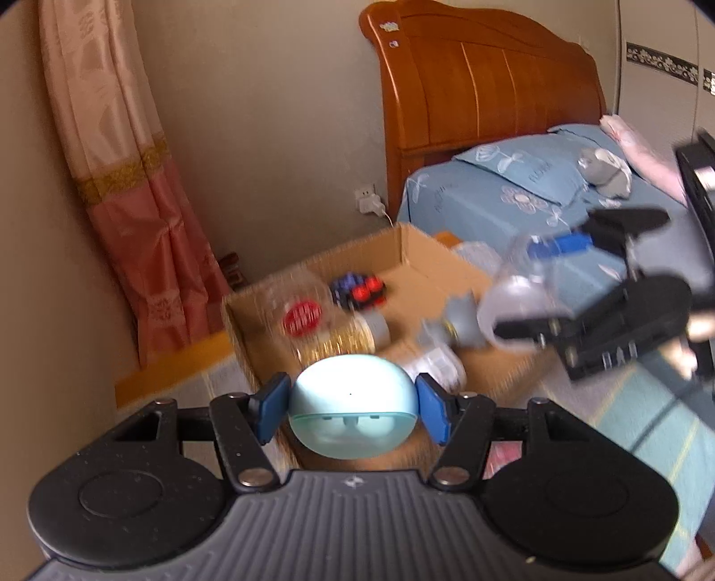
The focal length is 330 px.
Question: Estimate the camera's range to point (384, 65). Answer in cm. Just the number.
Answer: 84.1

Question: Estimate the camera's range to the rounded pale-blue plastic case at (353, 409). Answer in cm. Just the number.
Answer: 12.7

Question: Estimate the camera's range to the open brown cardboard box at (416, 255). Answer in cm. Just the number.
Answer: 42.5

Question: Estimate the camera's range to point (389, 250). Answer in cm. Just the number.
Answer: 43.2

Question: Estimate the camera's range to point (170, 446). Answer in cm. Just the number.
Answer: 6.6

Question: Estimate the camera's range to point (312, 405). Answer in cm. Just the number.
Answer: 13.1

